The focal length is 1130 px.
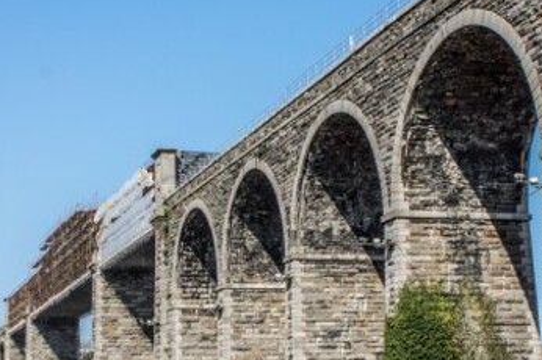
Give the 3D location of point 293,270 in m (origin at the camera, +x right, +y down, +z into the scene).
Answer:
(0.74, 2.95, 36.97)

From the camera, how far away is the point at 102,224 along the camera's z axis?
61212 millimetres

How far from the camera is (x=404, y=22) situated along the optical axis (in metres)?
30.0

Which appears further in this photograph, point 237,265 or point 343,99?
point 237,265

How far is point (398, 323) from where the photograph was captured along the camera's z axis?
29.4 metres

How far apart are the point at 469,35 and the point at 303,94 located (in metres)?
10.5

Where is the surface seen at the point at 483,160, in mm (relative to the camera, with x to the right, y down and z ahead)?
(5721, -525, 30589)

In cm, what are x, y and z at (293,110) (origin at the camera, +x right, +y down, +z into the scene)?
(76, -233, 3780)

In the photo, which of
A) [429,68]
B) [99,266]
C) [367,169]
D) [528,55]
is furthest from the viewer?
[99,266]

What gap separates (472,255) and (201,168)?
2045 centimetres

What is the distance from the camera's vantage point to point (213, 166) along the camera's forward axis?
151 feet

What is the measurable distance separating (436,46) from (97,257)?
3587cm

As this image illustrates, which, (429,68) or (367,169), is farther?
(367,169)

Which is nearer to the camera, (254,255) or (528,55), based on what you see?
(528,55)

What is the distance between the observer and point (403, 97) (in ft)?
97.6

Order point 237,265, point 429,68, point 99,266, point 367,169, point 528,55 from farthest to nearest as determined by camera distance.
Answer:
point 99,266
point 237,265
point 367,169
point 429,68
point 528,55

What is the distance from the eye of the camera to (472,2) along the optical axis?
26.6 m

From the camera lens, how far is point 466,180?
1204 inches

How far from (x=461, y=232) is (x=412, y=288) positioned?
218cm

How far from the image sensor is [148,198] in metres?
54.3

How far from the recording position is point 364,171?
3668 centimetres

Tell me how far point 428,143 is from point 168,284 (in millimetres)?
22997

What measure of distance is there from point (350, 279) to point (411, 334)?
8622 millimetres
